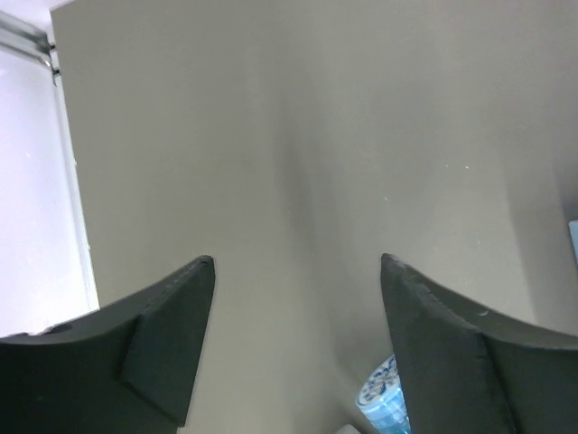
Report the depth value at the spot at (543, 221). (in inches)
10 in
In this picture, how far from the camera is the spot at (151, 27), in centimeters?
35 cm
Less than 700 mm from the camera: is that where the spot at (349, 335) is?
yes
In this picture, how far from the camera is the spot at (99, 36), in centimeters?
37 cm
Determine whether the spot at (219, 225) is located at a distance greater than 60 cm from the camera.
no
